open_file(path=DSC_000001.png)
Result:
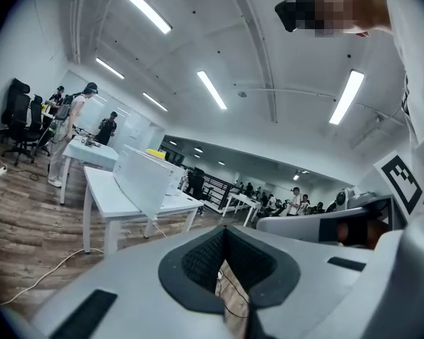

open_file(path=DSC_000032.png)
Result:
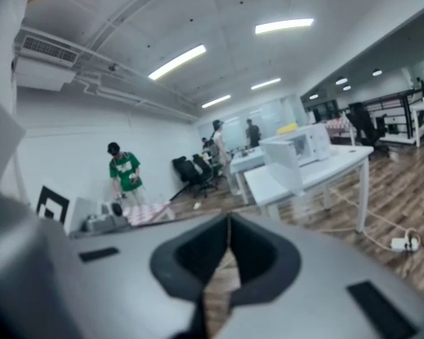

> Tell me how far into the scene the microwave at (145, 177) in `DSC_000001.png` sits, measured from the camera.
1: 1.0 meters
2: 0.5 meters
2
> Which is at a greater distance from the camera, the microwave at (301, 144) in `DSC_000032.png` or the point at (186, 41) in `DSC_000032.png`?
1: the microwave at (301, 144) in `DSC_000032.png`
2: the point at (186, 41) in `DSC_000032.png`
2
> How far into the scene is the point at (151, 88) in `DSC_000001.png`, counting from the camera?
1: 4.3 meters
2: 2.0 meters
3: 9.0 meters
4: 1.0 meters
1
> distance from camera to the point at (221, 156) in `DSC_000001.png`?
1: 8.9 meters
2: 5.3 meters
2
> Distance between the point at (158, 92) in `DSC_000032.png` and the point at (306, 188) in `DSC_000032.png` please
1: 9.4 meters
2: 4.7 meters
2
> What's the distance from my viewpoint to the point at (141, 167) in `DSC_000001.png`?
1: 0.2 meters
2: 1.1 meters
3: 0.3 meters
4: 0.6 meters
4
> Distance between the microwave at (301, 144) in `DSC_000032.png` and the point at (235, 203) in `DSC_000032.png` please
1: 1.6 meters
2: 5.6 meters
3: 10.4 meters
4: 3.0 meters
1
